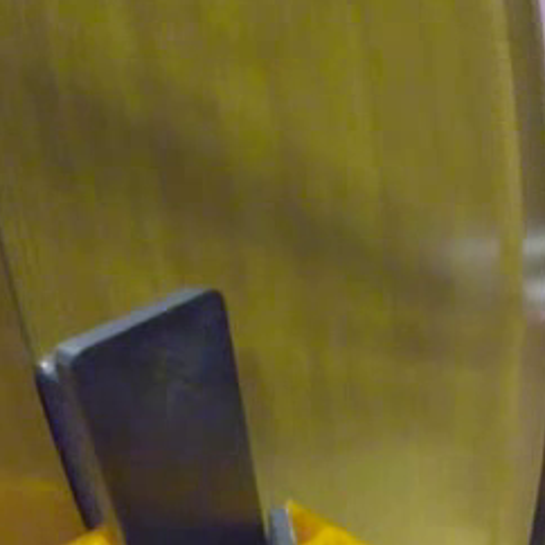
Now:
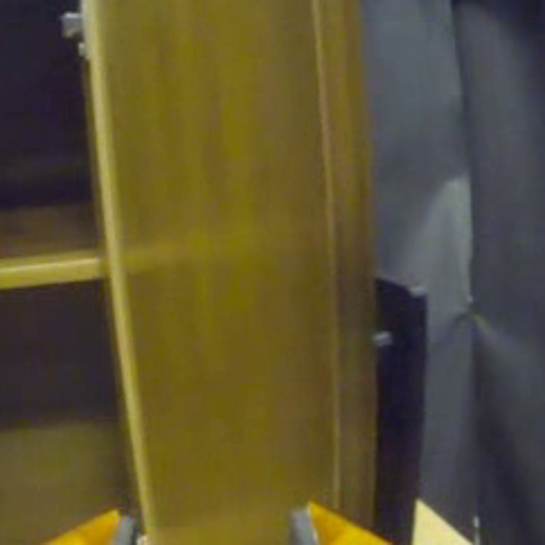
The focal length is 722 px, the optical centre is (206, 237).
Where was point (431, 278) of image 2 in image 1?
out of view
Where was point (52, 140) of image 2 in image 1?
hidden
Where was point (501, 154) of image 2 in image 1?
out of view
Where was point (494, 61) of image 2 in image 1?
out of view
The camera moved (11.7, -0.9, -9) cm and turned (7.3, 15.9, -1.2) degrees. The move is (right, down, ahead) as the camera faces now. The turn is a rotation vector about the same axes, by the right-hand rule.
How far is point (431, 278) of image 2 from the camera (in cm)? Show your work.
Same point in image 1: out of view, so can't triangulate
Estimated depth ~ 114.9 cm
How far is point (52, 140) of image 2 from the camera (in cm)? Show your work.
Same point in image 1: hidden, so can't triangulate
Estimated depth ~ 73.1 cm
